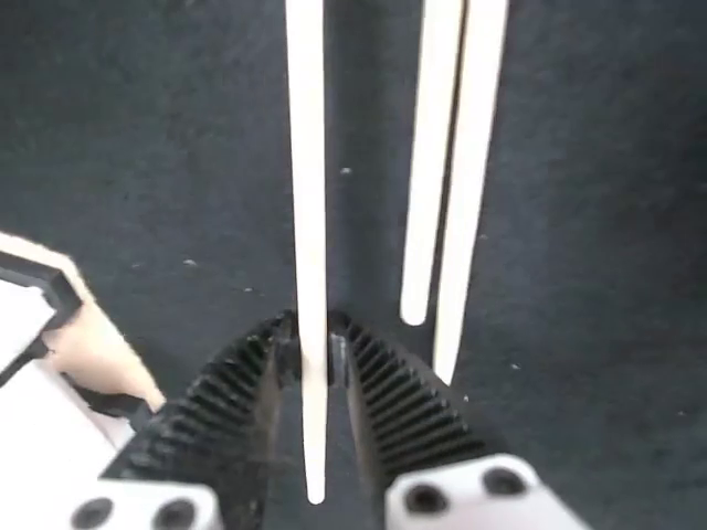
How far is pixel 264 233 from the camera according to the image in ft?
0.433

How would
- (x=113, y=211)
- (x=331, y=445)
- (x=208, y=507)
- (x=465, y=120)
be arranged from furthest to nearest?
(x=331, y=445)
(x=113, y=211)
(x=465, y=120)
(x=208, y=507)

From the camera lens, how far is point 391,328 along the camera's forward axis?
0.472 ft

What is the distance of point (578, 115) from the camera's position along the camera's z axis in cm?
10.4

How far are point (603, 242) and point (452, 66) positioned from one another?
0.179ft

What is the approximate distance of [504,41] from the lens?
9.9 centimetres

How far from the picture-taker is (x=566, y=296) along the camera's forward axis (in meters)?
0.126

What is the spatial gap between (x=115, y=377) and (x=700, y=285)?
0.173 metres

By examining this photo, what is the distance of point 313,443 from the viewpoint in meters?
0.144

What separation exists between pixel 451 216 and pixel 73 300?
4.63 inches

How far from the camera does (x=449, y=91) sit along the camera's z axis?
0.104m

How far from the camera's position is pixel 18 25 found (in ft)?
0.369

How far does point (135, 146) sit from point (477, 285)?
9.3 centimetres

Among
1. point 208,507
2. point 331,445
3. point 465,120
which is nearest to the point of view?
point 208,507

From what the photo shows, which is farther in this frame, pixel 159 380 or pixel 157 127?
pixel 159 380

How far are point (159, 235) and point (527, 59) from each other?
10.1 centimetres

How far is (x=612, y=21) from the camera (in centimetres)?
9.5

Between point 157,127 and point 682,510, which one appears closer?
point 157,127

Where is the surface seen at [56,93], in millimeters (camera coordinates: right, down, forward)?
(-69, -39, 120)

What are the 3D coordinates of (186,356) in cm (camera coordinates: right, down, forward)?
(-5.1, 3.1, 16.0)

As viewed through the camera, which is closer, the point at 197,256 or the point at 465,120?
the point at 465,120

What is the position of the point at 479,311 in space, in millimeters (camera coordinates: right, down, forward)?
(35, 14, 133)

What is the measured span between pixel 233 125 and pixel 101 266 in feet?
0.207
